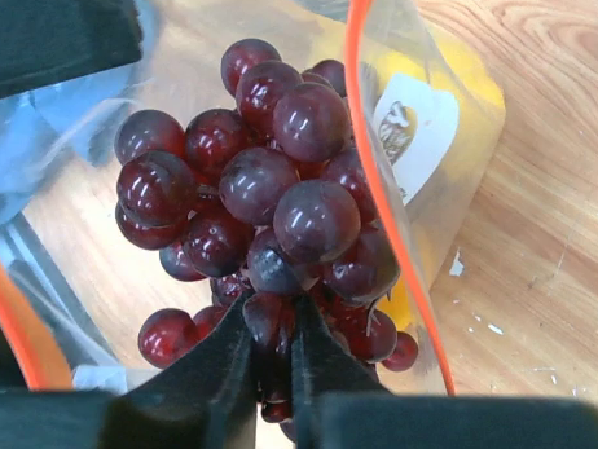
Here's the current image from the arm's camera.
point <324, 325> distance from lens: 11 cm
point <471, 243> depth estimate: 30 cm
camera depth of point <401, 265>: 12 cm
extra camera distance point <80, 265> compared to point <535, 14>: 14 cm
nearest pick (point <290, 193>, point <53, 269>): point <290, 193>
